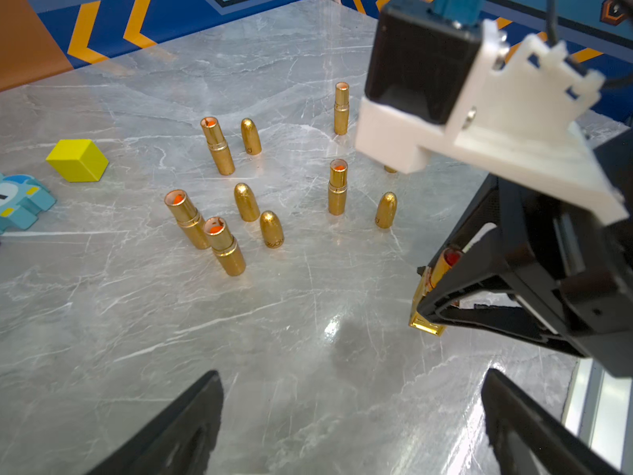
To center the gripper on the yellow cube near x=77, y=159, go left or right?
left

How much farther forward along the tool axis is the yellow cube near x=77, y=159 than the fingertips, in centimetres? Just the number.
20.2

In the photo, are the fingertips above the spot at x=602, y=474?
yes

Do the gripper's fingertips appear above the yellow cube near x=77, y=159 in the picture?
no

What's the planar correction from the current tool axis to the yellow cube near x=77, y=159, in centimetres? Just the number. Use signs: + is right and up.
-27.2, 3.0

